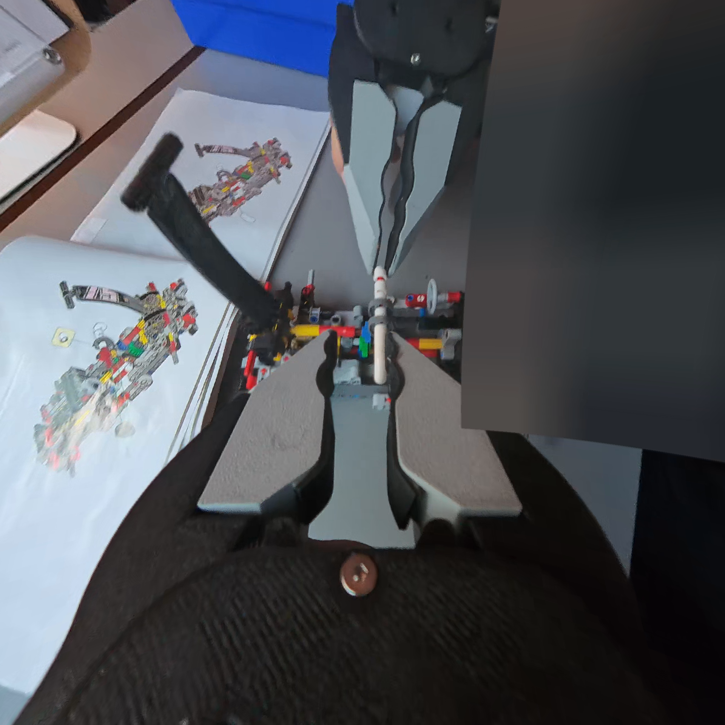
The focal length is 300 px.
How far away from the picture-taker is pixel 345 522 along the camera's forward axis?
19.9 centimetres

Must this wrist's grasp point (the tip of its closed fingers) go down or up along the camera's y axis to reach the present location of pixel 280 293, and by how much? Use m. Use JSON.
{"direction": "up", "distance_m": 0.031}

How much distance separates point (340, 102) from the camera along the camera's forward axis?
168 mm

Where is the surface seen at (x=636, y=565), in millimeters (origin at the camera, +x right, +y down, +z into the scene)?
(264, 196, 293)

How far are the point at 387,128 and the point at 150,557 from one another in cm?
21.3

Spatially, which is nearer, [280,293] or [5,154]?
[280,293]

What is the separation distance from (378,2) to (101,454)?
1.015 ft

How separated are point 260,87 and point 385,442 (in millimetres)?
450

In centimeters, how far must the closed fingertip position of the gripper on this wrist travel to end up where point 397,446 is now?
8.4

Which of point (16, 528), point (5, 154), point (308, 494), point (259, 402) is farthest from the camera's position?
point (5, 154)

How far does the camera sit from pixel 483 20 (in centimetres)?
16.4

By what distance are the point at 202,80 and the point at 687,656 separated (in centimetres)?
78.3

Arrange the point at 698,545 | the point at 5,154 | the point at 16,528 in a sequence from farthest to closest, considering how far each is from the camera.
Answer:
1. the point at 5,154
2. the point at 698,545
3. the point at 16,528

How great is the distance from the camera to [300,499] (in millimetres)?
68

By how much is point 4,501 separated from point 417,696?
0.29 m

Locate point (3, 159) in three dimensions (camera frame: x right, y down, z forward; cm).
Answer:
(-38.4, -21.7, 32.5)

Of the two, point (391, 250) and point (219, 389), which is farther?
point (219, 389)

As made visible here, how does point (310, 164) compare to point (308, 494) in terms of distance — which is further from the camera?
point (310, 164)

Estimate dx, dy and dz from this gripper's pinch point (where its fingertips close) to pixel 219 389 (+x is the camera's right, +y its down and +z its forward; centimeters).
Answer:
(-11.0, 3.6, 8.1)

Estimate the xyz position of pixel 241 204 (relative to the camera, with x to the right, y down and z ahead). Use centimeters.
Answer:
(-11.8, -15.5, 29.8)

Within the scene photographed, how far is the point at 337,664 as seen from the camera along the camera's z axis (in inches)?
1.61

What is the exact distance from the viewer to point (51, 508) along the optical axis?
7.65 inches

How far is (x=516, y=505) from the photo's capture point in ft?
0.21

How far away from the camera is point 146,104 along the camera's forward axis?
36.5cm

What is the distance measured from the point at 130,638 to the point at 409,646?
0.130 feet

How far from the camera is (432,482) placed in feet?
0.22

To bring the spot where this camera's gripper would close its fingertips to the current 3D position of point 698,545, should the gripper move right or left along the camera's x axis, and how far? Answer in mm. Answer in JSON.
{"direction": "right", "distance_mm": 278}
